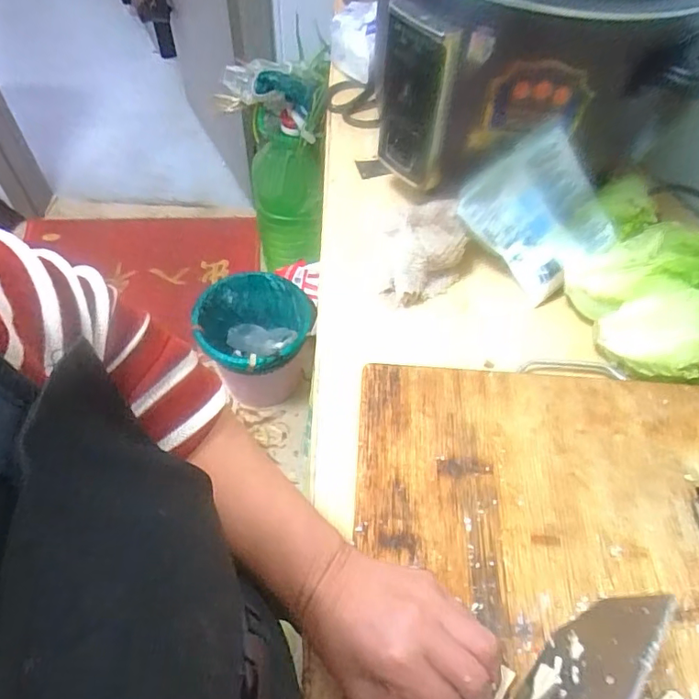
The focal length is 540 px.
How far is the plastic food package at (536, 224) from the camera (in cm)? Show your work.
Opposite edges: (473, 176), (559, 288)
True span ≈ 13.8 cm
Span in the image = sqrt((559 - 473)^2 + (288 - 176)^2) = 141 px
Distance from the camera = focal length * true span / span in the image = 540 * 13.8 / 141 = 52.9 cm
